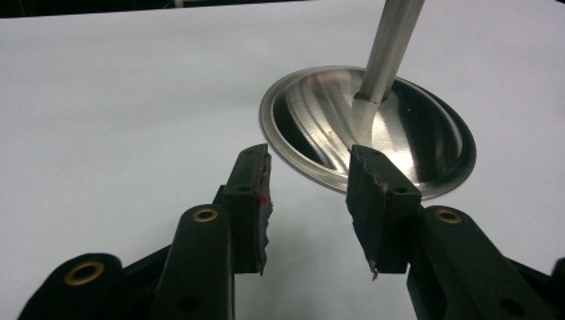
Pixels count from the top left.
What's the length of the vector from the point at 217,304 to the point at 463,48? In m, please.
Looks like 0.372 meters.
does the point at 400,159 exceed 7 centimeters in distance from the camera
Yes
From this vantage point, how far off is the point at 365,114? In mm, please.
Approximately 192 millimeters.
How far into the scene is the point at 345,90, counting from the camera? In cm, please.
21.6 centimeters or so.
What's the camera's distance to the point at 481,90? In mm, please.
It's about 253 millimeters away.
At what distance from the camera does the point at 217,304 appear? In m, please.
Close to 0.047 meters.
